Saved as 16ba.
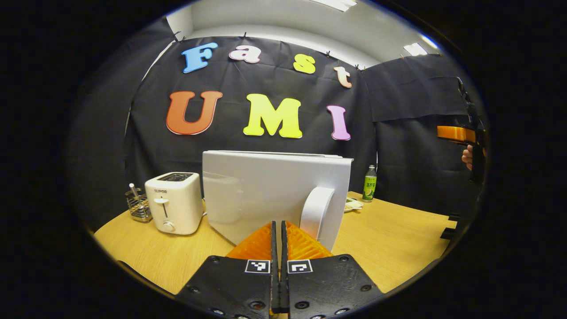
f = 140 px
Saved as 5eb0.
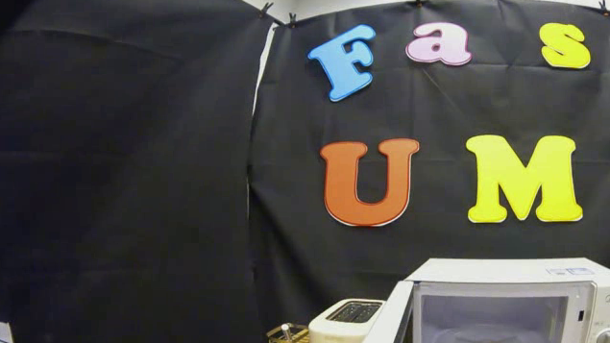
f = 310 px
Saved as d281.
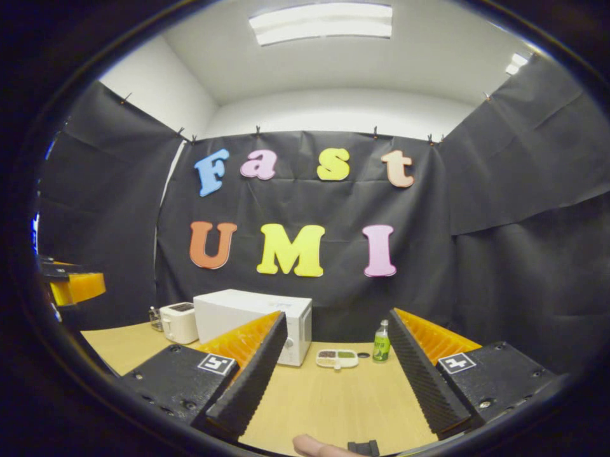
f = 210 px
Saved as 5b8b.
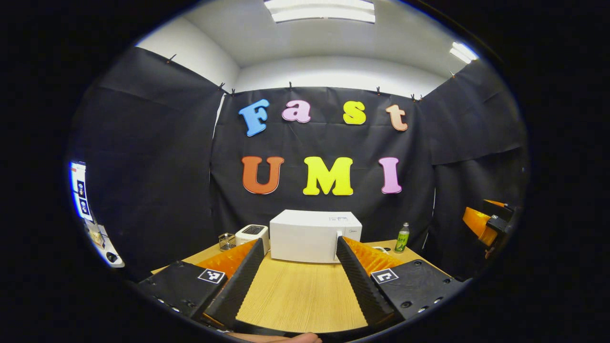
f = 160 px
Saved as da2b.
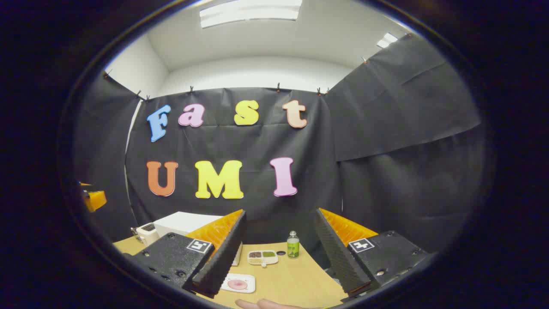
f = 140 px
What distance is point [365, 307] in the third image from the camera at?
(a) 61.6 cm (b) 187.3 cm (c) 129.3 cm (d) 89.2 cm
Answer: (d) 89.2 cm
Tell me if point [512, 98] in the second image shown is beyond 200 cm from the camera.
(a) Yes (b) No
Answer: (b) No
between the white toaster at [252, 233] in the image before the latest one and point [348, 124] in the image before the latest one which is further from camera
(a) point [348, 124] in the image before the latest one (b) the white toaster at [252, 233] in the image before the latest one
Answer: (a) point [348, 124] in the image before the latest one
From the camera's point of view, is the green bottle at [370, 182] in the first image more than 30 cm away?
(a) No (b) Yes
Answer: (b) Yes
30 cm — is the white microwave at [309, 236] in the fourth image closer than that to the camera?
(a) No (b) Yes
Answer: (a) No
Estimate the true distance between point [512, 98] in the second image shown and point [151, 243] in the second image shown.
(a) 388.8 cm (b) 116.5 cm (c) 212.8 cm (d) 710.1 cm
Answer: (b) 116.5 cm
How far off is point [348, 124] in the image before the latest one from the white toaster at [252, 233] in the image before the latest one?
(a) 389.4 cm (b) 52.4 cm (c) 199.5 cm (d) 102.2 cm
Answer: (d) 102.2 cm
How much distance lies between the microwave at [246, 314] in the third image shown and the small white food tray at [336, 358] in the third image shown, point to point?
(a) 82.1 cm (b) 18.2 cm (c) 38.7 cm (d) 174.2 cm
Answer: (c) 38.7 cm
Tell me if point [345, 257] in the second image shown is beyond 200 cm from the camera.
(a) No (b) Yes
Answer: (a) No
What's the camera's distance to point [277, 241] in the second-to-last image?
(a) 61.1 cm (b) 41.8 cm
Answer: (a) 61.1 cm
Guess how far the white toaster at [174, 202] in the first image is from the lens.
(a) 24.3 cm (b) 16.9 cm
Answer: (a) 24.3 cm
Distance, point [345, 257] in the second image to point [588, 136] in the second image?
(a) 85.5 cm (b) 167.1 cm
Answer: (a) 85.5 cm
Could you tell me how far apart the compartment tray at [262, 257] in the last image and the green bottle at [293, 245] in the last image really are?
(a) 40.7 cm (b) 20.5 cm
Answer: (b) 20.5 cm
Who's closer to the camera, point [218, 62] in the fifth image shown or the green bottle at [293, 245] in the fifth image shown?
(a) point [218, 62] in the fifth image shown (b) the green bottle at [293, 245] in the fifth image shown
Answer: (b) the green bottle at [293, 245] in the fifth image shown
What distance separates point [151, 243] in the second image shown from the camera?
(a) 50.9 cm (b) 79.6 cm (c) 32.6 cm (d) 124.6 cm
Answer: (b) 79.6 cm
